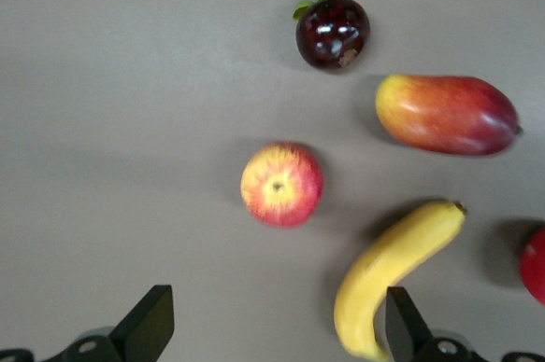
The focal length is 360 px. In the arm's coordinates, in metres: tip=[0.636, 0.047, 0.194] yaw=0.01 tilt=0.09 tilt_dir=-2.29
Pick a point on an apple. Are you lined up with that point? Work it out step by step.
Apple: pixel (281, 178)
Spot straight below the gripper: (300, 216)
Error right in the image ≈ -0.014 m
Error up in the image ≈ 0.033 m
Image right, in the arm's axes = (cos(yaw), sin(yaw)) = (cos(0.01), sin(0.01)) = (1.000, 0.010)
Image up, in the arm's axes = (-sin(yaw), cos(yaw)) = (-0.010, 1.000)
Move = error right * image right + error up * image up = -0.014 * (1.000, 0.010) + 0.033 * (-0.010, 1.000) = (-0.014, 0.033) m
Target = tip + move = (0.636, 0.047) + (-0.014, 0.033) = (0.622, 0.080) m
Length of the move = sqrt((-0.014)^2 + 0.033^2) = 0.036 m
Lined up (within 0.02 m)? 0.036 >= 0.02, so no
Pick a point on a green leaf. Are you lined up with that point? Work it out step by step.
Green leaf: pixel (304, 4)
Spot straight below the gripper: (300, 216)
Error right in the image ≈ 0.005 m
Error up in the image ≈ 0.177 m
Image right, in the arm's axes = (cos(yaw), sin(yaw)) = (cos(0.01), sin(0.01)) = (1.000, 0.010)
Image up, in the arm's axes = (-sin(yaw), cos(yaw)) = (-0.010, 1.000)
Move = error right * image right + error up * image up = 0.005 * (1.000, 0.010) + 0.177 * (-0.010, 1.000) = (0.003, 0.177) m
Target = tip + move = (0.636, 0.047) + (0.003, 0.177) = (0.639, 0.224) m
Length of the move = sqrt(0.003^2 + 0.177^2) = 0.177 m
Lined up (within 0.02 m)? 0.177 >= 0.02, so no
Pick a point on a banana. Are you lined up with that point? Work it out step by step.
Banana: pixel (421, 234)
Spot straight below the gripper: (300, 216)
Error right in the image ≈ 0.108 m
Error up in the image ≈ -0.024 m
Image right, in the arm's axes = (cos(yaw), sin(yaw)) = (cos(0.01), sin(0.01)) = (1.000, 0.010)
Image up, in the arm's axes = (-sin(yaw), cos(yaw)) = (-0.010, 1.000)
Move = error right * image right + error up * image up = 0.108 * (1.000, 0.010) + (-0.024) * (-0.010, 1.000) = (0.108, -0.023) m
Target = tip + move = (0.636, 0.047) + (0.108, -0.023) = (0.744, 0.024) m
Length of the move = sqrt(0.108^2 + (-0.023)^2) = 0.110 m
Lined up (within 0.02 m)? 0.110 >= 0.02, so no
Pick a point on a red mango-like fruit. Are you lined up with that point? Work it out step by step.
Red mango-like fruit: pixel (460, 116)
Spot straight below the gripper: (300, 216)
Error right in the image ≈ 0.128 m
Error up in the image ≈ 0.082 m
Image right, in the arm's axes = (cos(yaw), sin(yaw)) = (cos(0.01), sin(0.01)) = (1.000, 0.010)
Image up, in the arm's axes = (-sin(yaw), cos(yaw)) = (-0.010, 1.000)
Move = error right * image right + error up * image up = 0.128 * (1.000, 0.010) + 0.082 * (-0.010, 1.000) = (0.127, 0.083) m
Target = tip + move = (0.636, 0.047) + (0.127, 0.083) = (0.763, 0.130) m
Length of the move = sqrt(0.127^2 + 0.083^2) = 0.152 m
Lined up (within 0.02 m)? 0.152 >= 0.02, so no
